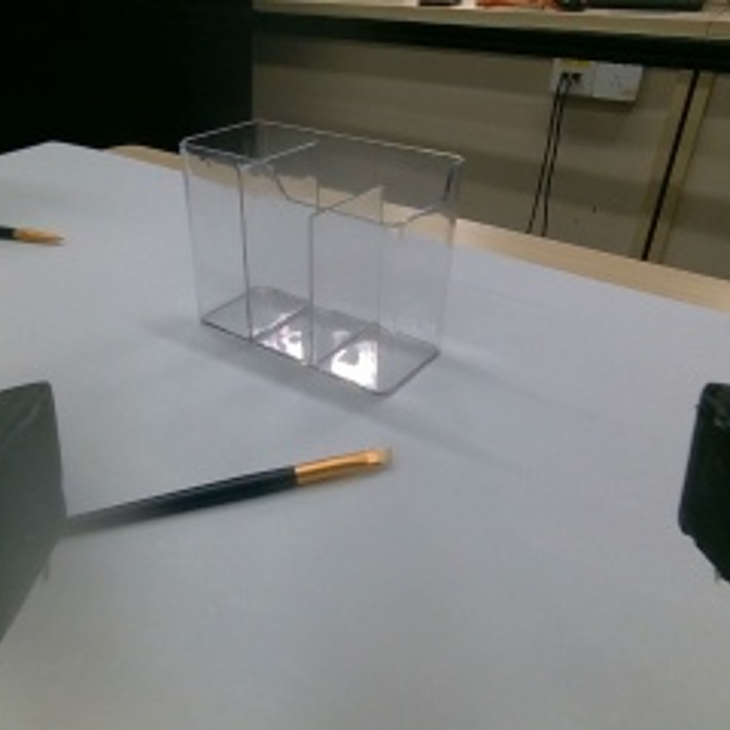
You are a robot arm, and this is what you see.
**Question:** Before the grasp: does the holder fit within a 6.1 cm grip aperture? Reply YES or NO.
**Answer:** NO

